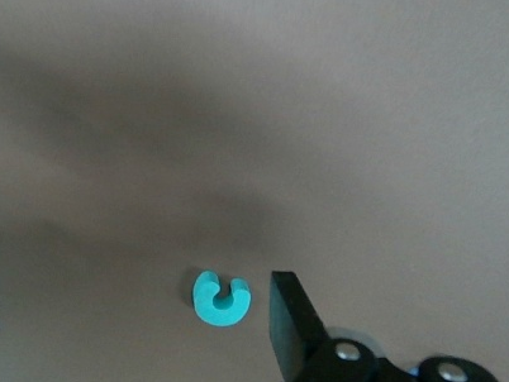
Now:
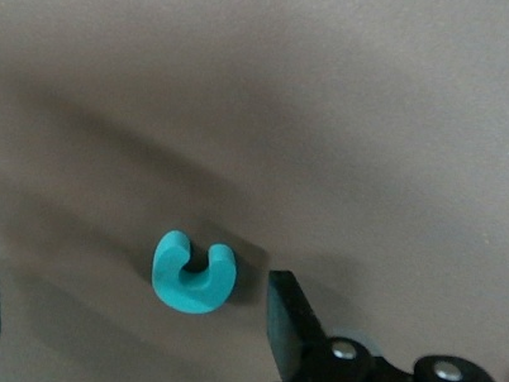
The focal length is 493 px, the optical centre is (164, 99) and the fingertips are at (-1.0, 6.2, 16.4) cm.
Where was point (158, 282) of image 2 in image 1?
[199, 306]
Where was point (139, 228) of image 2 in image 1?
[177, 256]
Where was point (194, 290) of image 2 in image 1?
[225, 311]
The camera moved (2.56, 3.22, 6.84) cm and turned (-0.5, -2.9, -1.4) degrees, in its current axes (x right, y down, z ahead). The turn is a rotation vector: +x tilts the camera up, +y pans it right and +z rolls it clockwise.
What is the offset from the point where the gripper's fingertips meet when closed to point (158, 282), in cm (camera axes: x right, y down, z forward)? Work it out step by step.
Same point in image 1: (199, 306)
Lens distortion: small
Corrected for the turn = (199, 306) rotated by (0.5, 2.9, 1.4) degrees = (219, 303)
Parallax in x = 219 - 158 = 61 px
Pixels from centre = 219 - 164 = 55 px
Depth = (focal length × move right - pixels from centre × move ahead) / parallax = (493 × 2.56 - 55 × 6.84) / 61 = (1262.08 - 376.2) / 61 = 885.88 / 61 = 14.5 cm
Right of the camera = (x - centre x) × depth / focal length = (158 - 164) × 14.5 / 493 = -0.2 cm
Down from the camera = (y - centre y) × depth / focal length = (282 - 99) × 14.5 / 493 = 5.4 cm
From the fingertips = (right, down, depth) - fingertips = (-0.2, 5.4, 14.5) - (-1.0, 6.2, 16.4) = (0.8, -0.8, -1.9) cm
If I closed now, would that point be between the fingertips? yes
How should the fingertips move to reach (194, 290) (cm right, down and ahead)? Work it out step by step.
Same point in image 1: (225, 311)
Lens distortion: small
Corrected for the turn = (225, 311) rotated by (0.5, 2.9, 1.4) degrees = (245, 309)
Parallax in x = 245 - 194 = 51 px
Pixels from centre = 245 - 164 = 81 px
Depth = (focal length × move right - pixels from centre × move ahead) / parallax = (493 × 2.56 - 81 × 6.84) / 51 = (1262.08 - 554.04) / 51 = 708.04 / 51 = 13.9 cm
Right of the camera = (x - centre x) × depth / focal length = (194 - 164) × 13.9 / 493 = 0.8 cm
Down from the camera = (y - centre y) × depth / focal length = (290 - 99) × 13.9 / 493 = 5.4 cm
From the fingertips = (right, down, depth) - fingertips = (0.8, 5.4, 13.9) - (-1.0, 6.2, 16.4) = (1.8, -0.8, -2.5) cm
If I closed now, would that point be between the fingertips? maybe
